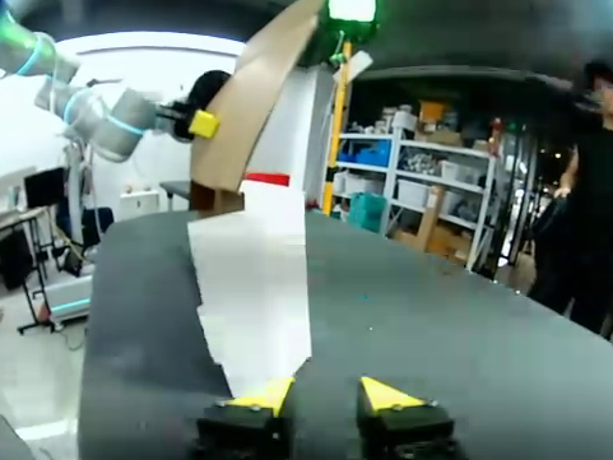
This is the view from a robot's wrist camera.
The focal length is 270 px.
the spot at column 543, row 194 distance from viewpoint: 322.2 centimeters
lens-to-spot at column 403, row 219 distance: 310.7 centimeters
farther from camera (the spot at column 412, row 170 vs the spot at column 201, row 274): the spot at column 412, row 170
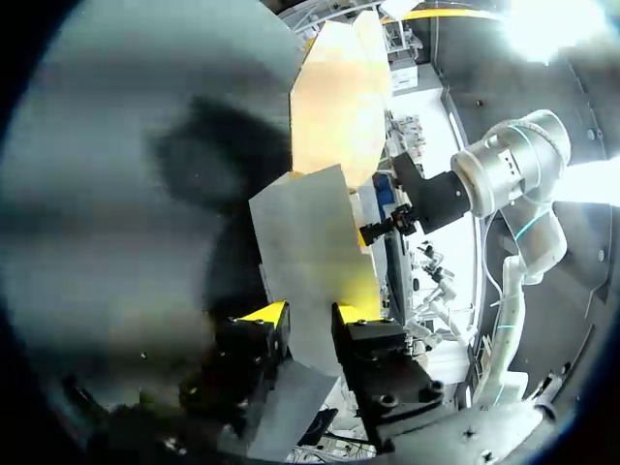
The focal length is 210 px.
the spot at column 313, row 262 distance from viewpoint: 11.7 centimeters
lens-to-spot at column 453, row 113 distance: 330.1 centimeters
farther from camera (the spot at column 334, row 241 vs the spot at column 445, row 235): the spot at column 445, row 235
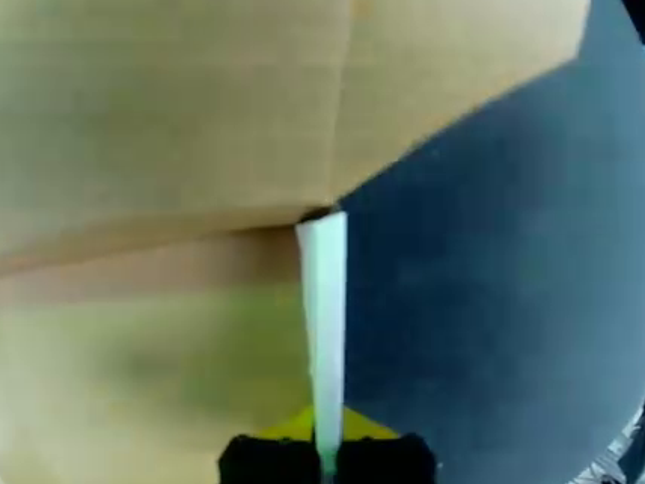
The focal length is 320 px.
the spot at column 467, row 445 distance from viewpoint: 12.1 centimeters
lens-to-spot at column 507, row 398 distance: 12.5 centimeters
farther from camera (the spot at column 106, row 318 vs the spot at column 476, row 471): the spot at column 476, row 471
